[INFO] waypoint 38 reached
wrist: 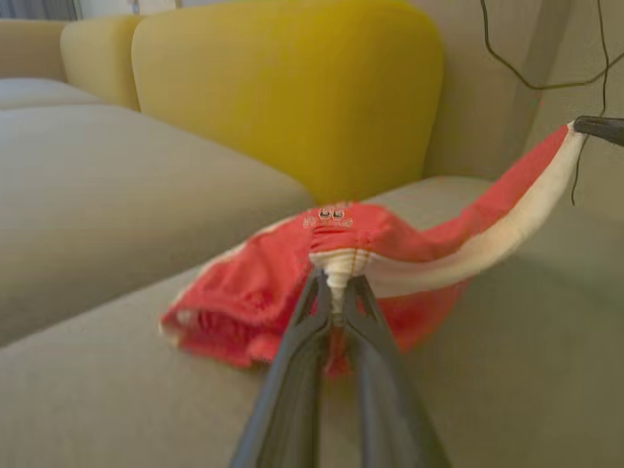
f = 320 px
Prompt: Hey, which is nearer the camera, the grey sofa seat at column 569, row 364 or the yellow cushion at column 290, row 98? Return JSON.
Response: {"value": "grey sofa seat"}

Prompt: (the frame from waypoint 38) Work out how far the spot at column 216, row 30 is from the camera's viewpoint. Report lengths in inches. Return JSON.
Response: {"value_in": 32.3}

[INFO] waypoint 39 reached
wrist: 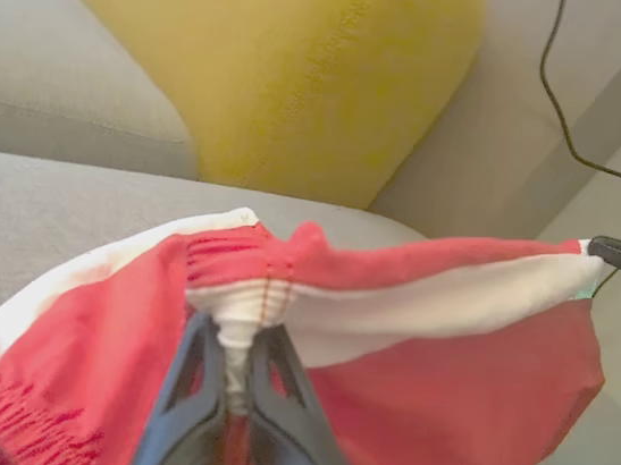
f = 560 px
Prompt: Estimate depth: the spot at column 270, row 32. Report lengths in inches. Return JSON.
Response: {"value_in": 26.9}

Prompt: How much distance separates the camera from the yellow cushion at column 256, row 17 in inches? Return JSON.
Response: {"value_in": 27.5}

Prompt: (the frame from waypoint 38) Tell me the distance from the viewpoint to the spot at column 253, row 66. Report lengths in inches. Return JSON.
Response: {"value_in": 28.8}

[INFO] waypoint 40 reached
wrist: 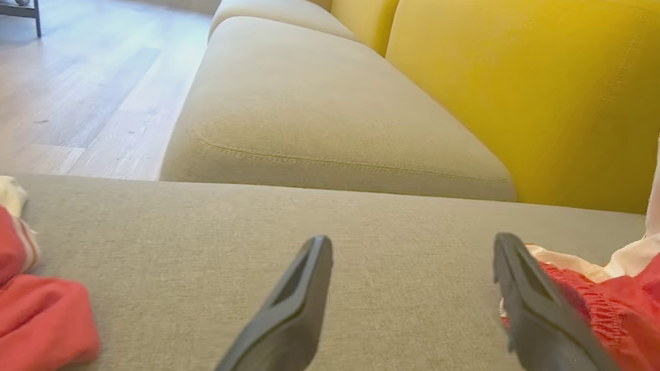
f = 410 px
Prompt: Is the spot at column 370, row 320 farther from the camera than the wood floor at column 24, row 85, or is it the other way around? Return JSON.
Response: {"value": "wood floor at column 24, row 85"}

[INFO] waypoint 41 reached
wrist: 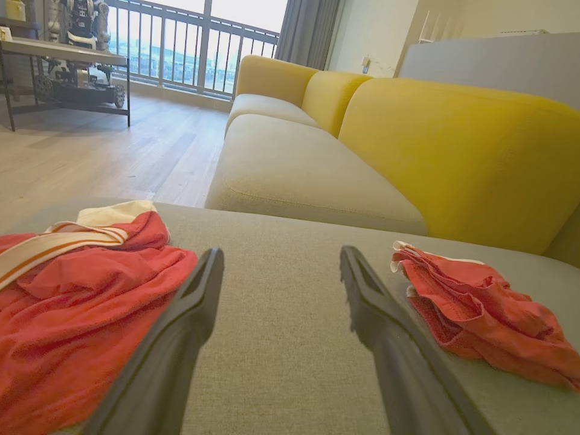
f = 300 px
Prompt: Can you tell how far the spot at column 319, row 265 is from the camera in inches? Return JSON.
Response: {"value_in": 14.8}

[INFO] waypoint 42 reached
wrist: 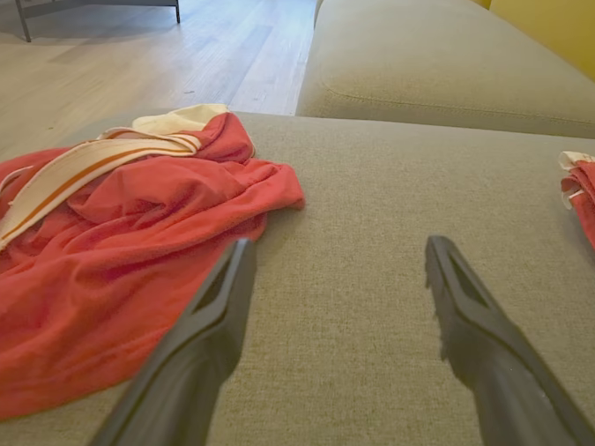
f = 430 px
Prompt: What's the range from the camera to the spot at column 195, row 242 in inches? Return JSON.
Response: {"value_in": 9.4}

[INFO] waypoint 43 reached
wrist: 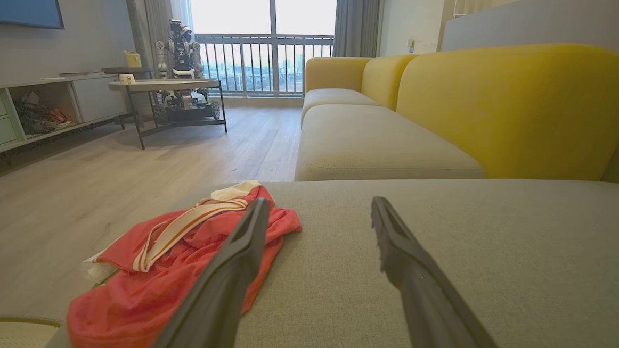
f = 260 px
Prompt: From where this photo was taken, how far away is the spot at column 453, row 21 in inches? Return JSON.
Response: {"value_in": 63.5}

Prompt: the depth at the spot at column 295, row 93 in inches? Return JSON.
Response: {"value_in": 160.7}

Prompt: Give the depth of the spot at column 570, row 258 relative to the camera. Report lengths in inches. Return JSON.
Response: {"value_in": 11.9}

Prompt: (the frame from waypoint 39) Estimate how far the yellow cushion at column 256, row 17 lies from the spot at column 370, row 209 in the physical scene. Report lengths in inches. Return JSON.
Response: {"value_in": 14.4}

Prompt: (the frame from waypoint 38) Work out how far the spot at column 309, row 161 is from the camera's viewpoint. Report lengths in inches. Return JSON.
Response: {"value_in": 26.6}

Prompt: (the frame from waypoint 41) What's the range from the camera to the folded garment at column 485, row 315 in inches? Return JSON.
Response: {"value_in": 10.1}

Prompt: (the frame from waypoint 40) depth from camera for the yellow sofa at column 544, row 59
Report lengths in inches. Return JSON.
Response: {"value_in": 28.3}

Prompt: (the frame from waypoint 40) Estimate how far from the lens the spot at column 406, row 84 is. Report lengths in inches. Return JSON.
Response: {"value_in": 43.5}

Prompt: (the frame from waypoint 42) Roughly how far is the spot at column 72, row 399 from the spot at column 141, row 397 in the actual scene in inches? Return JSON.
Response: {"value_in": 6.7}

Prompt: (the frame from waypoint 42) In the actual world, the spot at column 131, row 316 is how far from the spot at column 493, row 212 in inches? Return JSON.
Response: {"value_in": 10.1}

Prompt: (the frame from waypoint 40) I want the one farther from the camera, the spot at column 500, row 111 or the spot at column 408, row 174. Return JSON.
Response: {"value": "spot at column 500, row 111"}

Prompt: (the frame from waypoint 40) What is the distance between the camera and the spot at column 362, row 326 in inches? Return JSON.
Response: {"value_in": 10.0}

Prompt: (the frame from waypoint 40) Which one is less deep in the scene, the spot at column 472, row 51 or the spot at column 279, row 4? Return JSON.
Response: {"value": "spot at column 472, row 51"}

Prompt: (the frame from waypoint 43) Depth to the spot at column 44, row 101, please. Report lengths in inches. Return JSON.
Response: {"value_in": 78.6}

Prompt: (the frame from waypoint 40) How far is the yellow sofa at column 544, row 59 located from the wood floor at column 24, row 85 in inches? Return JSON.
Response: {"value_in": 63.8}

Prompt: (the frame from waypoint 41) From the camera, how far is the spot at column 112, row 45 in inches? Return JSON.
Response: {"value_in": 135.7}

